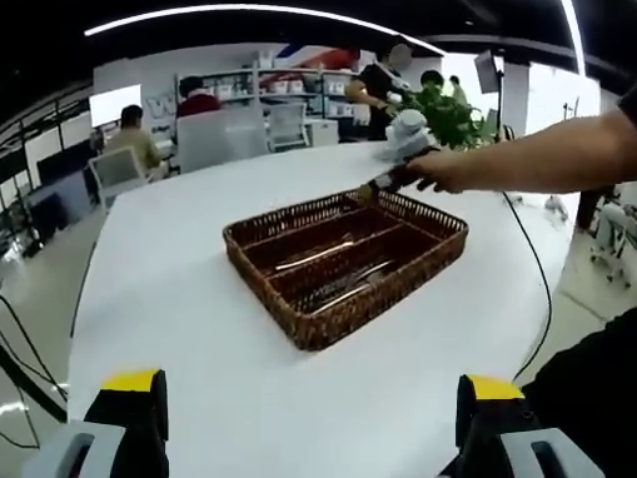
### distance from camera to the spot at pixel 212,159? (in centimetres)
114.1 centimetres or so.

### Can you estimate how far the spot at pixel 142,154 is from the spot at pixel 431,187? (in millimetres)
2011 millimetres or so.

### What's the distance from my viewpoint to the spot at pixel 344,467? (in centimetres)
Roughly 15.9 centimetres.

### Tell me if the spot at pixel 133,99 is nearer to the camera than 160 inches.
yes

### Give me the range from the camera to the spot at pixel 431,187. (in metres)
0.740 metres, roughly.

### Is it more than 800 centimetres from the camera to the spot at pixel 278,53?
no

